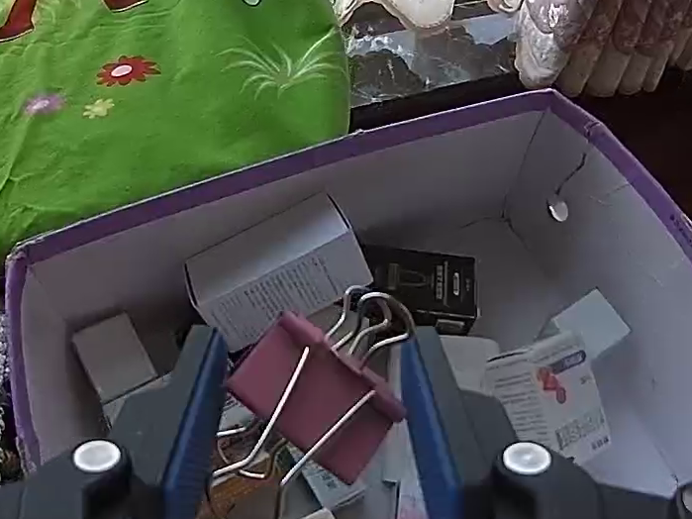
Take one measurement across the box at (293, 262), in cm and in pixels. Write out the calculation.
Real size: about 8.2 cm
Edges: (198, 310), (353, 233)
Apparent size = sqrt((353 - 198)^2 + (310 - 233)^2) = 173 px
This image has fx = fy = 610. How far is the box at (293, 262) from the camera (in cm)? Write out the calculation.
Distance = focal length * real size / apparent size = 610 * 8.2 / 173 = 28.9 cm
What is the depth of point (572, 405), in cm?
27.0
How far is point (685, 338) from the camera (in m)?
0.269
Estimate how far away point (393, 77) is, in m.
1.125
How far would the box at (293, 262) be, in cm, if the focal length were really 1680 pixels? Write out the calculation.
Distance = focal length * real size / apparent size = 1680 * 8.2 / 173 = 79.6 cm
